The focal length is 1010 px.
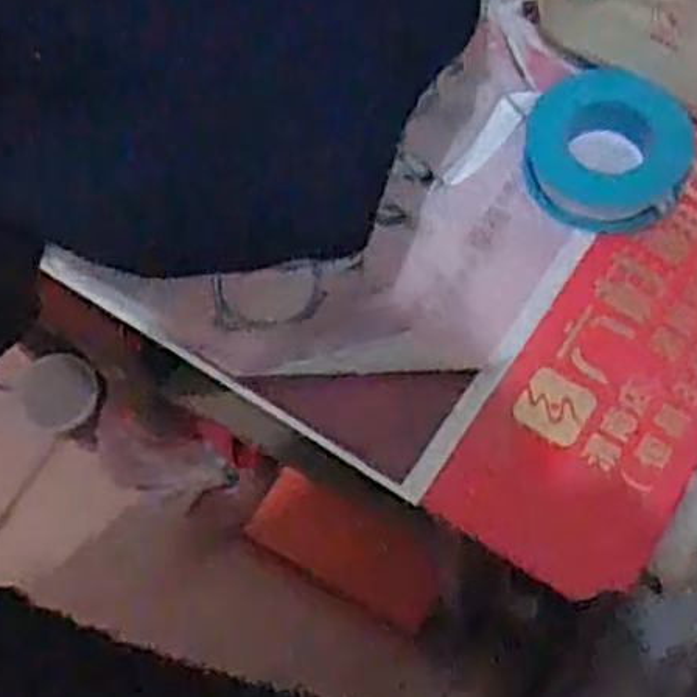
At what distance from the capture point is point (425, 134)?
0.413 metres

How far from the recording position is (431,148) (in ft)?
1.336

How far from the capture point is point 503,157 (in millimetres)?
405

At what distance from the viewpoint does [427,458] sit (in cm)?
35.6

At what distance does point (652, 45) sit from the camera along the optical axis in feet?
1.240

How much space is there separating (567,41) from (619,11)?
31mm

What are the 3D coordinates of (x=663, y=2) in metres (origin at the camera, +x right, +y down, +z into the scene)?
(0.117, -0.129, 0.362)

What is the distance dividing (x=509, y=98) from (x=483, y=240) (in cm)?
6.2

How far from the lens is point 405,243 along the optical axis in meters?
0.398

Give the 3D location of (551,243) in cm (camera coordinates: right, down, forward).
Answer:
(8.1, -4.2, 39.4)

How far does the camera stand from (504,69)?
0.420m

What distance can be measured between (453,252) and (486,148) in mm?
47

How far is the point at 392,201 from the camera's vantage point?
40.1cm

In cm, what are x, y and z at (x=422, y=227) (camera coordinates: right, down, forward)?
(3.0, -4.8, 39.9)

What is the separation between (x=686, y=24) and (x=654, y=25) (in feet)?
0.040

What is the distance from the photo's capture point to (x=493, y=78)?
0.420m

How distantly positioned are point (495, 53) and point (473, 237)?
0.289 ft
